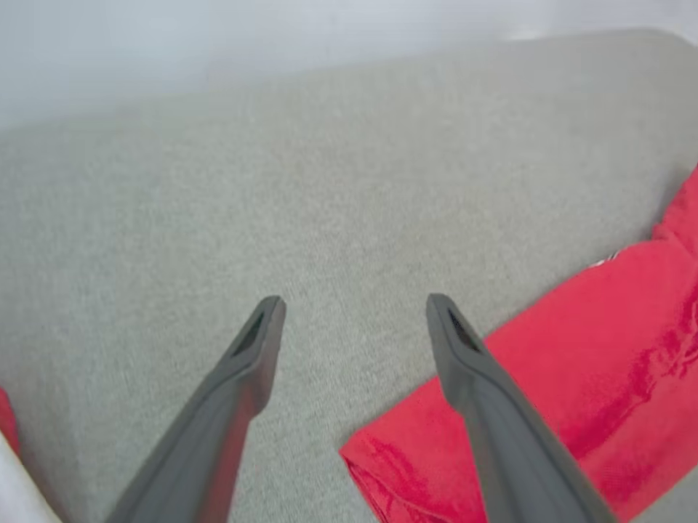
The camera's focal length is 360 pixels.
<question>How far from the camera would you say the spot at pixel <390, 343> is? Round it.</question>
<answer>22cm</answer>
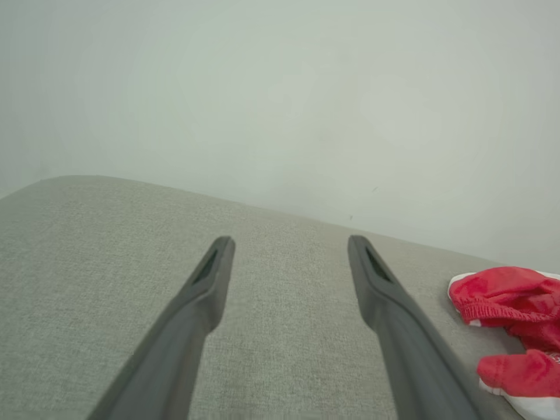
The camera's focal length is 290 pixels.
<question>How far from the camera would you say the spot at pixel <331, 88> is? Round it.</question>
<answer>57cm</answer>
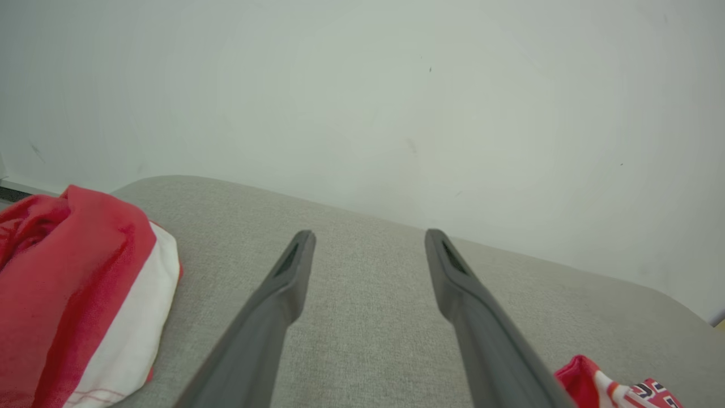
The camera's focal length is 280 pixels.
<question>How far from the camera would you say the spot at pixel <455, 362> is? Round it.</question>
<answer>22cm</answer>
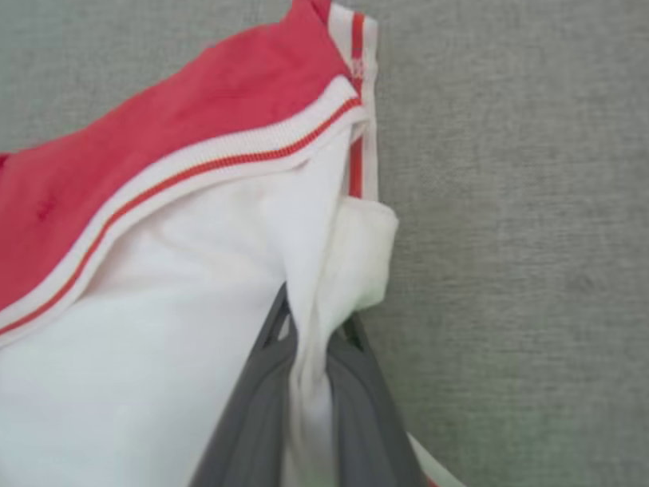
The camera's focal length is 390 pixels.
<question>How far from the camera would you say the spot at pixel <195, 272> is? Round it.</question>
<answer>11cm</answer>
